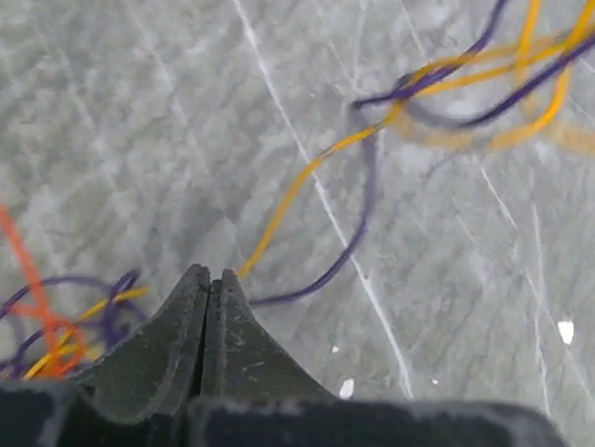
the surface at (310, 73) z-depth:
25.6 centimetres
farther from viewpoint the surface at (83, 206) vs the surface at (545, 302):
the surface at (545, 302)
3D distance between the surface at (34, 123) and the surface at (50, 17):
4.2 centimetres
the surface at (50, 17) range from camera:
22.1 centimetres
